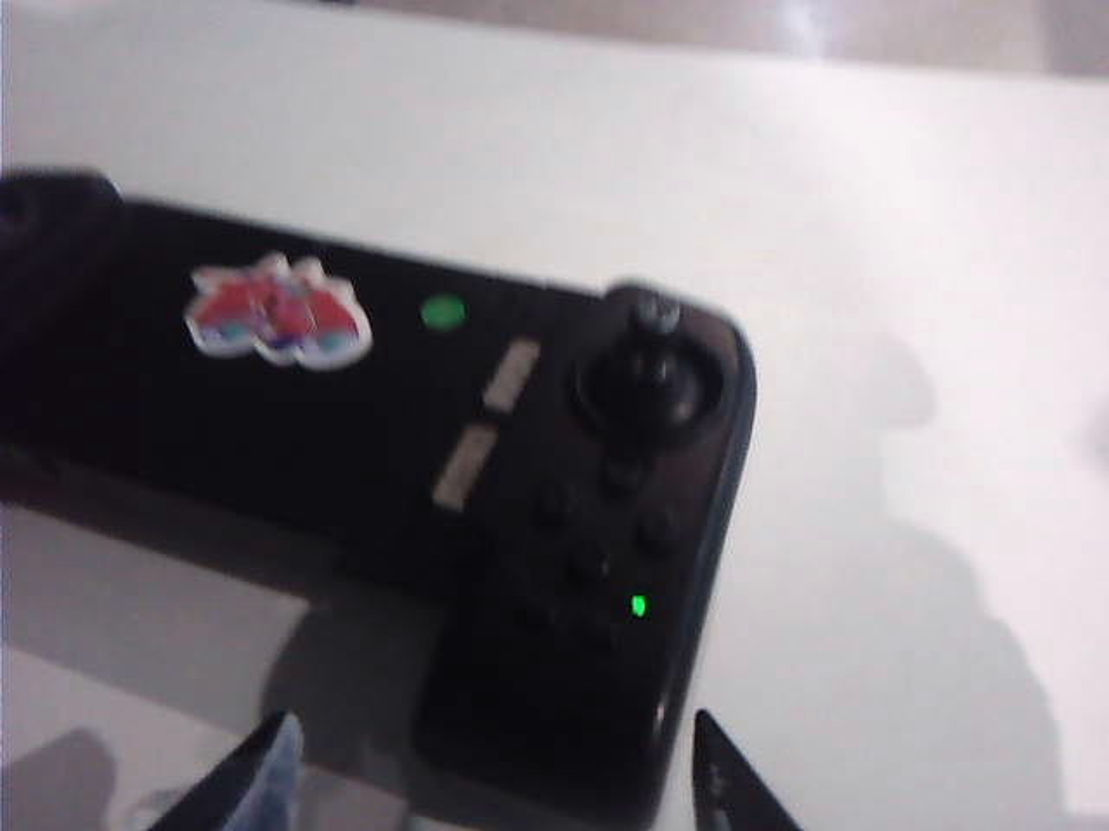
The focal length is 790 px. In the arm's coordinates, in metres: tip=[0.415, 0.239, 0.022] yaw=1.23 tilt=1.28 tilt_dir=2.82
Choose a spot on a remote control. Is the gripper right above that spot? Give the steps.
Remote control: at (513, 450)
Going straight down, the gripper lands at: (512, 782)
Gap right in the image ≈ -0.003 m
Gap up in the image ≈ 0.056 m
Image right, in the arm's axes = (cos(yaw), sin(yaw)) = (cos(1.23), sin(1.23)) = (0.334, 0.942)
Image up, in the arm's axes = (-sin(yaw), cos(yaw)) = (-0.942, 0.334)
Move = gap right × image right + gap up × image up = -0.003 × (0.334, 0.942) + 0.056 × (-0.942, 0.334) = (-0.054, 0.016) m
New position = tip + move = (0.415, 0.239) + (-0.054, 0.016) = (0.361, 0.255) m
Length of the move = √((-0.054)² + 0.016²) = 0.056 m
Lined up (within 0.02 m)? 0.056 ≥ 0.02, so no
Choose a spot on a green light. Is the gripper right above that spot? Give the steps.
Green light: at (444, 310)
Going straight down, the gripper lands at: (512, 782)
Gap right in the image ≈ -0.022 m
Gap up in the image ≈ 0.101 m
Image right, in the arm's axes = (cos(yaw), sin(yaw)) = (cos(1.23), sin(1.23)) = (0.334, 0.942)
Image up, in the arm's axes = (-sin(yaw), cos(yaw)) = (-0.942, 0.334)
Move = gap right × image right + gap up × image up = -0.022 × (0.334, 0.942) + 0.101 × (-0.942, 0.334) = (-0.102, 0.013) m
New position = tip + move = (0.415, 0.239) + (-0.102, 0.013) = (0.313, 0.252) m
Length of the move = √((-0.102)² + 0.013²) = 0.103 m
Lined up (within 0.02 m)? 0.103 ≥ 0.02, so no
